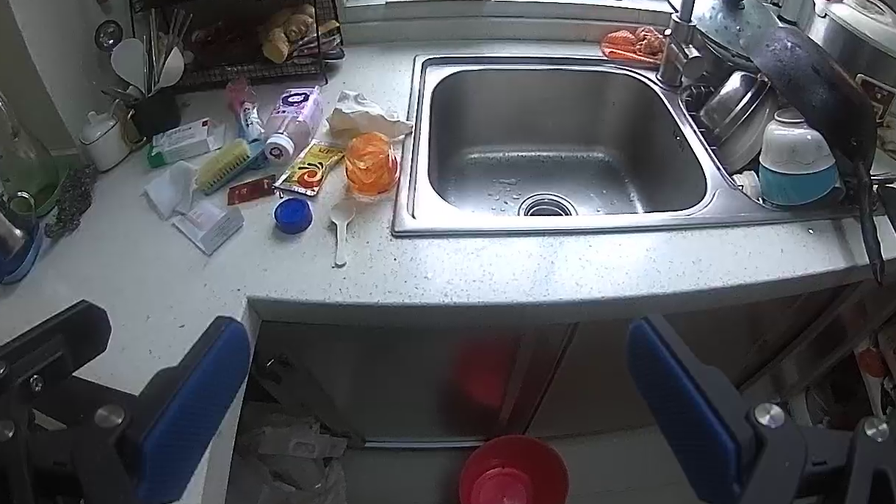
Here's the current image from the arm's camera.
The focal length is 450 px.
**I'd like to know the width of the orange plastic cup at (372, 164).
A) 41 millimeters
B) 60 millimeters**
B

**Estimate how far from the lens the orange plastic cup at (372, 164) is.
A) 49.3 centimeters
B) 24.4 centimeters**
A

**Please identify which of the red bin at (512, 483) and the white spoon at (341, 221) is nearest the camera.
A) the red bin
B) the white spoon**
B

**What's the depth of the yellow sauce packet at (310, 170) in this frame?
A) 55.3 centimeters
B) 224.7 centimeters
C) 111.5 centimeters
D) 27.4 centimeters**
A

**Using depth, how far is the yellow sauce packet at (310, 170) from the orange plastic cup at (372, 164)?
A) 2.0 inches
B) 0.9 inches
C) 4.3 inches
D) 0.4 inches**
C

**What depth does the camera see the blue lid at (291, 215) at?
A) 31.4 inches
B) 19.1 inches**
B

